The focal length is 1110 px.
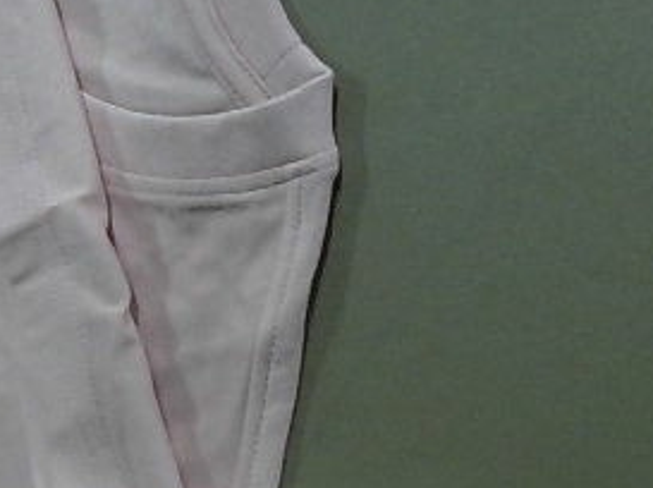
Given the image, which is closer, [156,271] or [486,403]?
[486,403]

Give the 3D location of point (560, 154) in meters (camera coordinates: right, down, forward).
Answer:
(0.055, -0.021, 0.254)

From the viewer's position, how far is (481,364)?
0.258 metres

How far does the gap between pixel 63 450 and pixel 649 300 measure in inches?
6.11

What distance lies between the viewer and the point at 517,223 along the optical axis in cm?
25.7

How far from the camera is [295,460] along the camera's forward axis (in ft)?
0.897

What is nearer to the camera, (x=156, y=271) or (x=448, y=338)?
(x=448, y=338)

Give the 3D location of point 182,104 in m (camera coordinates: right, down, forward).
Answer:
(-0.036, -0.036, 0.288)

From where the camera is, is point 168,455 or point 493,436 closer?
point 493,436

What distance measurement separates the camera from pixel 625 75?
9.81 inches

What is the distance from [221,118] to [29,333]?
0.077 m

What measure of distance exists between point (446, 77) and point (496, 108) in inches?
0.58

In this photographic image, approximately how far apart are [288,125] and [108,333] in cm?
7.2

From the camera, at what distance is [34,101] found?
0.993 feet

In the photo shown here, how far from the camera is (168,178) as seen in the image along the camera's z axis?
0.945ft

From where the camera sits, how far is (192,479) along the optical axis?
0.282 meters

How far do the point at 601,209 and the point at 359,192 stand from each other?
5.9 cm

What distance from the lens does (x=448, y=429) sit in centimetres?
26.0

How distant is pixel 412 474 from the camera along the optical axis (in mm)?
263

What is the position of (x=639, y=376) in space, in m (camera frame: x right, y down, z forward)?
(0.071, 0.030, 0.245)

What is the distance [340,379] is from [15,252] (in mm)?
97
